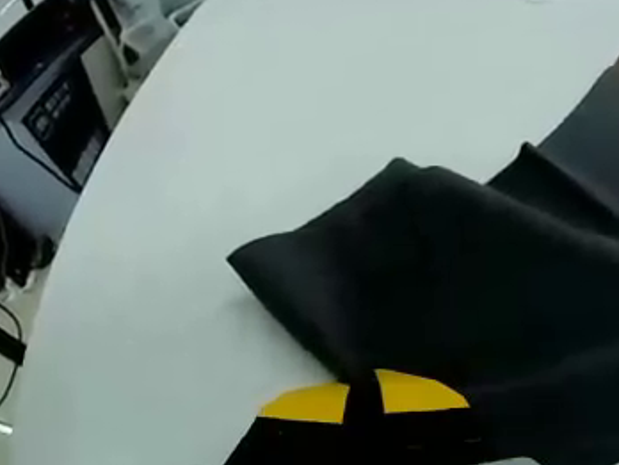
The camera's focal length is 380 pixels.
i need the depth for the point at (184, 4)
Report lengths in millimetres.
~1596 millimetres
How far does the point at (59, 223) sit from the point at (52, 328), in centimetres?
~188.7 centimetres
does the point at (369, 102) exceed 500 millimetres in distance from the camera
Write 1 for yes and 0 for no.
0
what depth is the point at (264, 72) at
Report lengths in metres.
~0.320 metres
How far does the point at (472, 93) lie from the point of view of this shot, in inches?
~8.1 inches
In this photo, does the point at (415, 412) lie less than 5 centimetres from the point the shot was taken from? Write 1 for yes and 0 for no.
0
